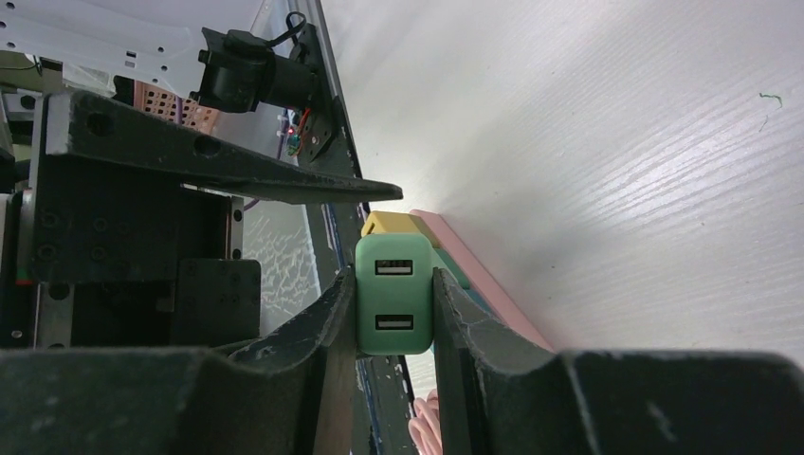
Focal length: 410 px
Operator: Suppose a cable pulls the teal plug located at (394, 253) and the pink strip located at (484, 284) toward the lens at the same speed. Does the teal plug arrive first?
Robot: Yes
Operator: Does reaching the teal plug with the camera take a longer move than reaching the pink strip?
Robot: No
